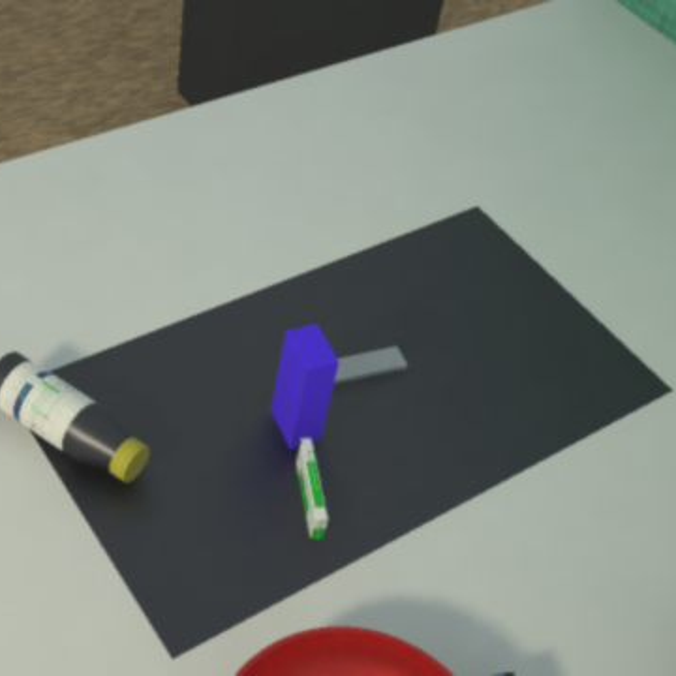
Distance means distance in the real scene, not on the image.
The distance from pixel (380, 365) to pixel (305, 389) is 0.13 metres.
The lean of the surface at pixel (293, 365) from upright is 1 degree.
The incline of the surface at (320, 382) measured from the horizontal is 90 degrees.
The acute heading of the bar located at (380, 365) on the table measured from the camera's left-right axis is 23 degrees.
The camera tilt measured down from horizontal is 47 degrees.
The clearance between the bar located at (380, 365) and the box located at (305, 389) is 0.03 metres.
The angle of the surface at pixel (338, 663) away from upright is 40 degrees.
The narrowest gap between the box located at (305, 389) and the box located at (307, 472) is 0.01 metres.
